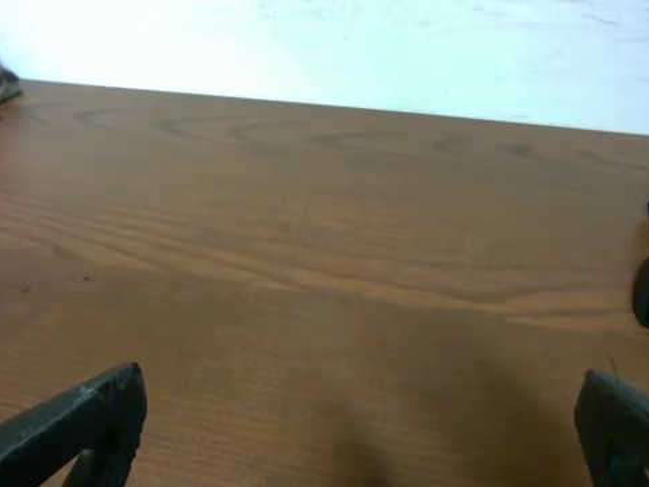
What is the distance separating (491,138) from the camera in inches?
19.94

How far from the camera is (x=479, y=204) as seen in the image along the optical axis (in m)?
0.398

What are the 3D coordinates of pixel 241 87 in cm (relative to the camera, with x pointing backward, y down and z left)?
(-61.1, -21.4, 11.2)

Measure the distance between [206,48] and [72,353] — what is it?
1.474 ft

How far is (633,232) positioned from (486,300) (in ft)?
0.570

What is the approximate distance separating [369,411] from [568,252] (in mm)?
219

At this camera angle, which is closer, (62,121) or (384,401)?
(384,401)

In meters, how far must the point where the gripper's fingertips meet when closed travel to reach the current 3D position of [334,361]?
0.177

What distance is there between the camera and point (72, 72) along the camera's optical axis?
0.663 metres

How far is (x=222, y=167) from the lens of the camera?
0.462 metres

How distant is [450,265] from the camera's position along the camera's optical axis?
332 millimetres

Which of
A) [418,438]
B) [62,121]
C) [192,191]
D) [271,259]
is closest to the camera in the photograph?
[418,438]

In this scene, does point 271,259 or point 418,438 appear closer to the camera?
point 418,438

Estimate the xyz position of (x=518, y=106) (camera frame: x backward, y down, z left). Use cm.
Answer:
(-53.2, -17.3, -24.5)

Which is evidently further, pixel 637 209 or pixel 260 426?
pixel 637 209

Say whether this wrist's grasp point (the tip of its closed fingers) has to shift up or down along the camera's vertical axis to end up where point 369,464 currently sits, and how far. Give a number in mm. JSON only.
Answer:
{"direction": "down", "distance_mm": 76}

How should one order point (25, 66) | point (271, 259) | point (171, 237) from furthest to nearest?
point (25, 66) → point (171, 237) → point (271, 259)

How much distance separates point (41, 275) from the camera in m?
0.338

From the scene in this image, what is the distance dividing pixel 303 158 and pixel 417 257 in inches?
7.54

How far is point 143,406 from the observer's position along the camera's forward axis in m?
0.101

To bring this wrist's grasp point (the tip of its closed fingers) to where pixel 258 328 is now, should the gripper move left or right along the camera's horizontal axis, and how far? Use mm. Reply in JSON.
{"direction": "left", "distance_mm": 50}

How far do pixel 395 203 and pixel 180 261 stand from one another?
19.2cm

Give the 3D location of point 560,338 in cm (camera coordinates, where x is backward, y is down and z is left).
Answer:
(-27.3, 6.2, -15.4)

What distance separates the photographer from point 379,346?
0.274m

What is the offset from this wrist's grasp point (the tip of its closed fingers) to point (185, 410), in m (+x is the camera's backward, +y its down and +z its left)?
(-0.152, 0.057, 0.083)

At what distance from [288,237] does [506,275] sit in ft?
0.573

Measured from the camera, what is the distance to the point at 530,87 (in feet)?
1.689
